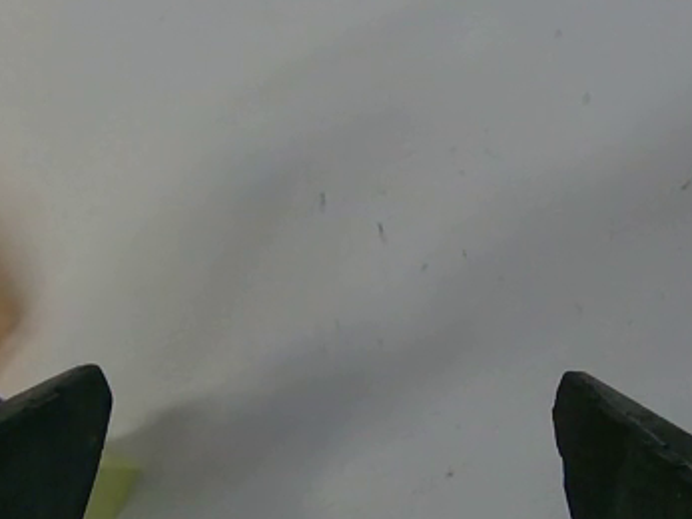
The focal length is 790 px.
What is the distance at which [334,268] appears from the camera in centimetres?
39.5

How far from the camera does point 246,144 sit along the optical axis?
1.401 ft

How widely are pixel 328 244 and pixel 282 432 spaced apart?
96mm

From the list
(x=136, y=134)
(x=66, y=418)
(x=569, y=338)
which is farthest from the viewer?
(x=136, y=134)

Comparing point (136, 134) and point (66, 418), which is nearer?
point (66, 418)

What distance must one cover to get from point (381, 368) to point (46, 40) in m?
0.291

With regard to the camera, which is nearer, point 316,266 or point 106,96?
point 316,266

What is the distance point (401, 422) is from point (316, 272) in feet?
0.285

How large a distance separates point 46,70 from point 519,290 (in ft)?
1.011

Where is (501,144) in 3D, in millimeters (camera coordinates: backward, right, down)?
(-394, 78, -57)

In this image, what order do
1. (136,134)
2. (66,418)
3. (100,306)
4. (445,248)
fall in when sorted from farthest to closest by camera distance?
(136,134) > (100,306) > (445,248) > (66,418)

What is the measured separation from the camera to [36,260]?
436mm

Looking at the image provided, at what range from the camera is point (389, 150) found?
16.03 inches

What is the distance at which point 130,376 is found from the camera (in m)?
0.403

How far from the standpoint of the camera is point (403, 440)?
36.2cm

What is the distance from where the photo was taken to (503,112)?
0.399 meters

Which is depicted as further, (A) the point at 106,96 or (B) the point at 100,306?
(A) the point at 106,96

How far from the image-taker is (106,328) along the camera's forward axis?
41.4 cm

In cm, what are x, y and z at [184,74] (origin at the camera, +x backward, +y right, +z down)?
(-45.0, -9.2, -10.4)

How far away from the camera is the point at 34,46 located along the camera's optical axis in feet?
1.578

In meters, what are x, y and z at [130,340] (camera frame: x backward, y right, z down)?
(-0.409, -0.112, 0.042)

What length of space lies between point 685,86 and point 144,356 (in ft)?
0.989

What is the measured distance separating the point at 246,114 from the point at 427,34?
107mm
